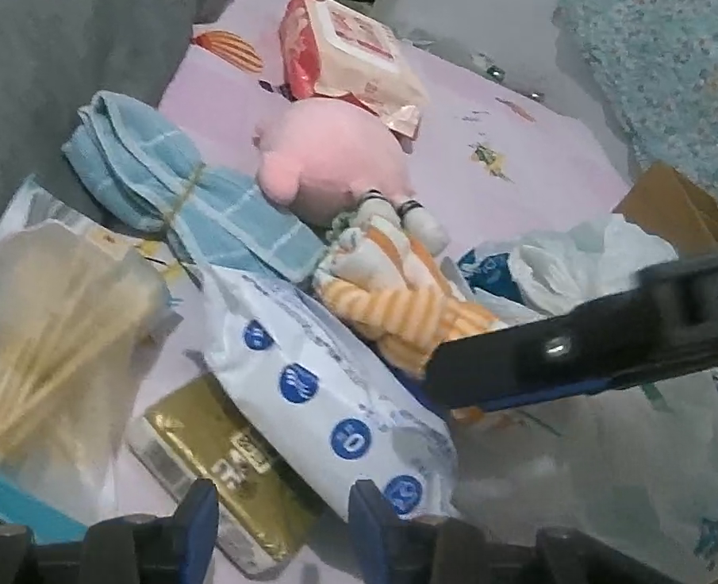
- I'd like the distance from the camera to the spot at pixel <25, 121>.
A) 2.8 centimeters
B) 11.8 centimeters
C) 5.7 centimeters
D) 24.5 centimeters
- D) 24.5 centimeters
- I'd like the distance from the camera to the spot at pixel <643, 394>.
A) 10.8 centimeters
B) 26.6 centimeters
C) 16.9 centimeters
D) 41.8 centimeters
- B) 26.6 centimeters
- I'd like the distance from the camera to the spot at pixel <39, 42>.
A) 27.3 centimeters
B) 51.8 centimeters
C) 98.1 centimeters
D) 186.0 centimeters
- A) 27.3 centimeters
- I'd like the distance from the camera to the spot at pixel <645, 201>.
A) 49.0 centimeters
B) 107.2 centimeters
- A) 49.0 centimeters
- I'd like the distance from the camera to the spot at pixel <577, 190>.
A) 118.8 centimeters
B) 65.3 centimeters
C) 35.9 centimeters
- B) 65.3 centimeters
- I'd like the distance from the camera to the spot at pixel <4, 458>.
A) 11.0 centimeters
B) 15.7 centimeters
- B) 15.7 centimeters
